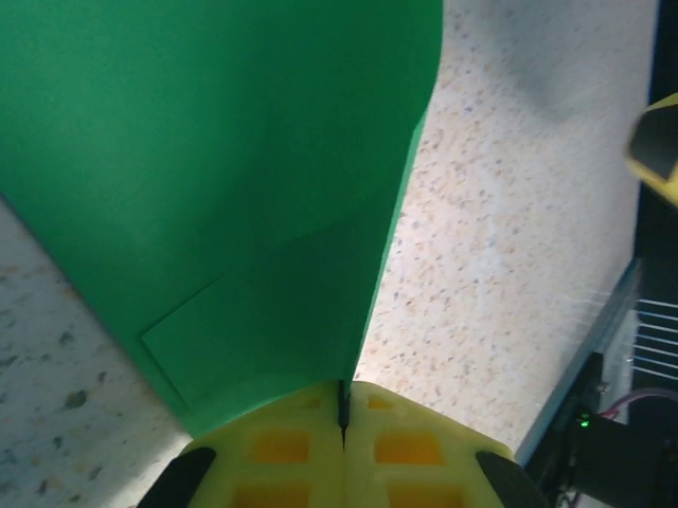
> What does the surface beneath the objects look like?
It is a pale surface with brown and grey speckles.
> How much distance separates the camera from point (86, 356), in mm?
approximately 76mm
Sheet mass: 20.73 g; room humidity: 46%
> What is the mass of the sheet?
The sheet has a mass of 20.73 g.
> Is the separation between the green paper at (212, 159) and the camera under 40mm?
no
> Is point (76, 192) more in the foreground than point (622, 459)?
yes
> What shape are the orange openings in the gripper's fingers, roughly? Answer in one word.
Rectangular
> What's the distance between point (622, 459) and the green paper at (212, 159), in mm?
approximately 362mm
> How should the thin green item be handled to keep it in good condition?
Grip it lightly by an edge and avoid creasing it.
